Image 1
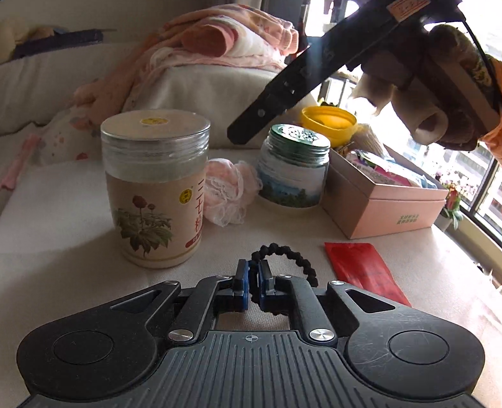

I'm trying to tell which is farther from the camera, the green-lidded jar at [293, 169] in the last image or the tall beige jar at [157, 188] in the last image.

The green-lidded jar

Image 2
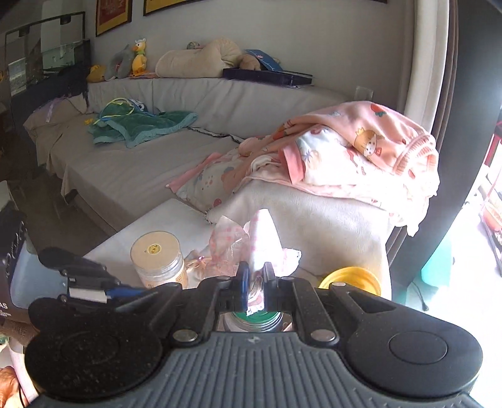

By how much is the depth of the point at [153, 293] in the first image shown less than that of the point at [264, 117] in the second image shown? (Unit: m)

0.865 m

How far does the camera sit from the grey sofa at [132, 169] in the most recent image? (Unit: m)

0.812 m

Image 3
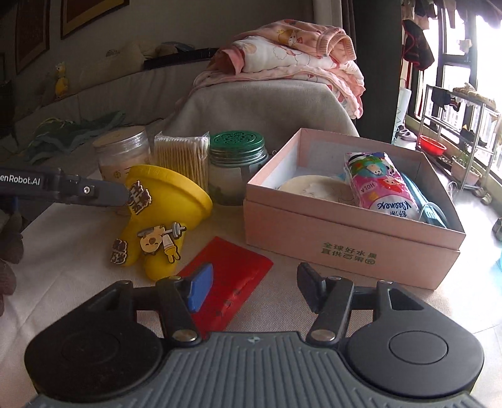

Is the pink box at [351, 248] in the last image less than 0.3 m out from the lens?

Yes

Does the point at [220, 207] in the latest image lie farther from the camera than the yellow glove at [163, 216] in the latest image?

Yes

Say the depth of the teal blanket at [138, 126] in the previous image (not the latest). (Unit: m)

0.999 m

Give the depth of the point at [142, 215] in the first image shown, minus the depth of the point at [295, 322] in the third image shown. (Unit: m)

-0.025 m

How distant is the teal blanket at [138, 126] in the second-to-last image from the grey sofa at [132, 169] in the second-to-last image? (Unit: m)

0.332 m

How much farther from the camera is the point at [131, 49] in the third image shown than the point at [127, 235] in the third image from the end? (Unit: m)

0.705 m

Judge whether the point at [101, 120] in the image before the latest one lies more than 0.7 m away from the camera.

Yes

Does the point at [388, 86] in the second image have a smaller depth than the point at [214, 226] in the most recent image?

No

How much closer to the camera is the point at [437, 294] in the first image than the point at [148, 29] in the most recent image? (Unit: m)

0.776 m

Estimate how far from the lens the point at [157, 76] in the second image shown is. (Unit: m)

1.172 m

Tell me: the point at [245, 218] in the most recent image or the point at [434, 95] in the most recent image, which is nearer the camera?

The point at [245, 218] in the most recent image

